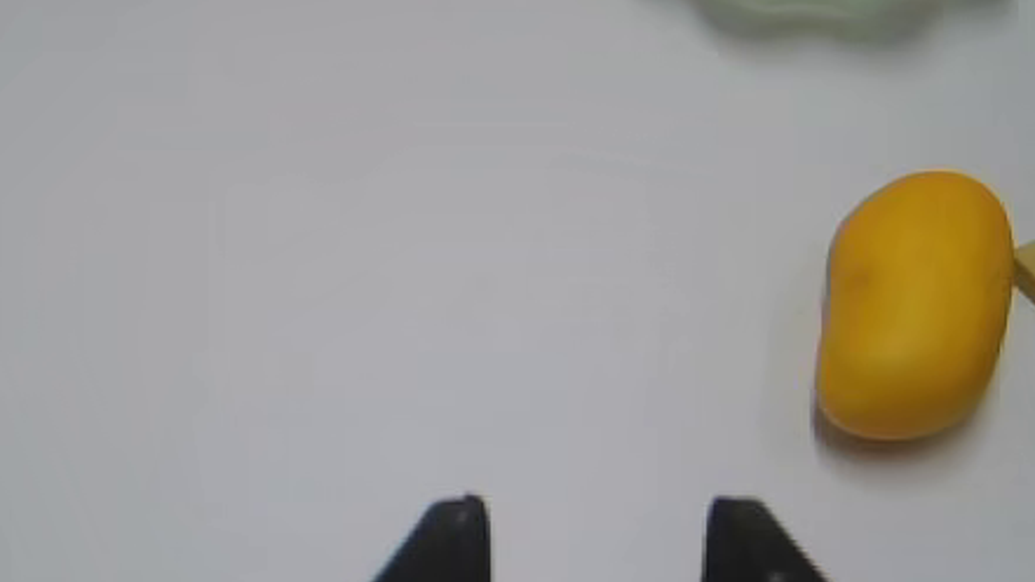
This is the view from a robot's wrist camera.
**Planning a pinch grasp on the yellow mango at 921,256: how wide is it in cm? Leave out the unit.**
5.9

**The yellow mango at 921,256 is how far from the camera in cm? Leave out the unit.**
39.9

